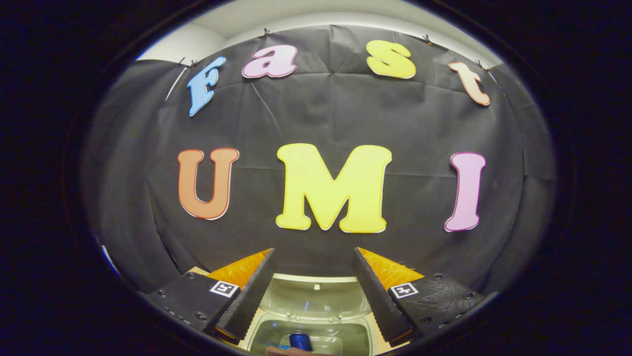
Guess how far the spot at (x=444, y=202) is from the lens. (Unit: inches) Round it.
15 in
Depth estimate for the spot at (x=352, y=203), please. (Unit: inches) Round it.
18 in
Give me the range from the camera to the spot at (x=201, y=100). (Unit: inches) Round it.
18 in
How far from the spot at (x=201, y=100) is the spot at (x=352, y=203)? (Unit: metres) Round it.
0.77 m
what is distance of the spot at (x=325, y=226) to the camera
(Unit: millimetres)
465 mm
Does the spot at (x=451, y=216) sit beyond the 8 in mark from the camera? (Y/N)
Y
